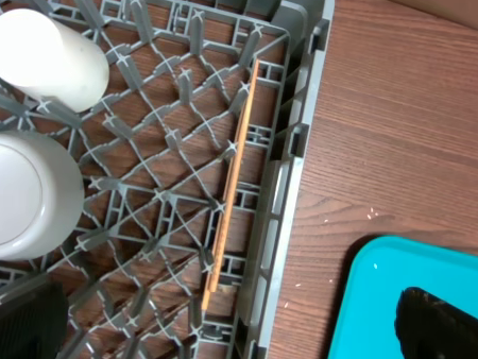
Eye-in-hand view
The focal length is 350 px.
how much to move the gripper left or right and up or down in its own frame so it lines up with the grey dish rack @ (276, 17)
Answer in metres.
0.045 m right, then 0.064 m up.
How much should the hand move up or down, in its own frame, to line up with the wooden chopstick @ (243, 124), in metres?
0.028 m down.
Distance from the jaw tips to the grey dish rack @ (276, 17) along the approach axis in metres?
0.330 m.
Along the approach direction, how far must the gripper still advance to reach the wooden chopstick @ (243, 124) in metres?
0.251 m.
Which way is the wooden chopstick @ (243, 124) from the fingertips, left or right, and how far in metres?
0.010 m right.
